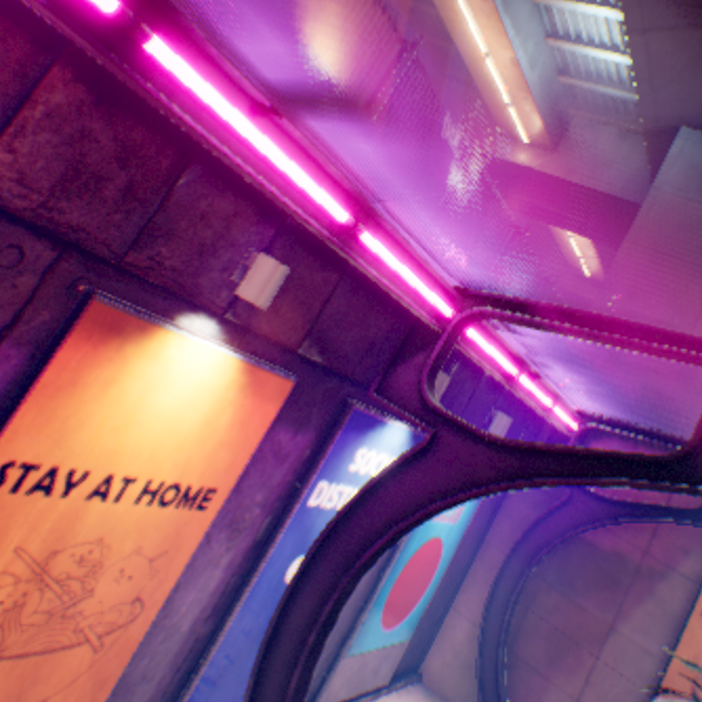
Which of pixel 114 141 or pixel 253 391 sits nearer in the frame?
pixel 114 141

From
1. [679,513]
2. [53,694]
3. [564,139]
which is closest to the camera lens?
[53,694]

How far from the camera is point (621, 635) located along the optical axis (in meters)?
13.5

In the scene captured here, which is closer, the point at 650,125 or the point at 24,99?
the point at 24,99

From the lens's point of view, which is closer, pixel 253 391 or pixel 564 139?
pixel 253 391

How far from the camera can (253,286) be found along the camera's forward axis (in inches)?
224

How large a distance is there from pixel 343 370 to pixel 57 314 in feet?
11.7

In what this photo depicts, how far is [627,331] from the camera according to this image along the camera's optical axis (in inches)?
246

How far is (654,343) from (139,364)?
4449 mm

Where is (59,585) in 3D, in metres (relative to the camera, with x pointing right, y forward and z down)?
(-2.21, 6.03, 1.75)

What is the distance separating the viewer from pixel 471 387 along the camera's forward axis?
11038 millimetres

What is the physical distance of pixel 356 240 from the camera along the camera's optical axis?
17.7 feet

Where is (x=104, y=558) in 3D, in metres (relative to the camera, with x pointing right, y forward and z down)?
(-1.97, 6.26, 1.62)

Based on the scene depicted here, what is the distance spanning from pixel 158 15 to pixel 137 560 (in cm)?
481

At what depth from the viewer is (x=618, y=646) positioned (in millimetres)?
13447

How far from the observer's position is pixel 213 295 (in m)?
5.88

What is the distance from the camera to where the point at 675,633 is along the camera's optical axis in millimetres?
13013

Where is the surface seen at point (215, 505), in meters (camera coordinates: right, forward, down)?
(-1.24, 7.08, 1.41)

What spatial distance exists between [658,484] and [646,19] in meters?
10.8

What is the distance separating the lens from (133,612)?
6.89 meters

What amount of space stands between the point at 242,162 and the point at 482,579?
12902mm

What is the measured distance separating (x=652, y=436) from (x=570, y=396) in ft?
8.57

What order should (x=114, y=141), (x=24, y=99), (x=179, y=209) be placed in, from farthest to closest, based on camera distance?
(x=179, y=209) > (x=114, y=141) > (x=24, y=99)
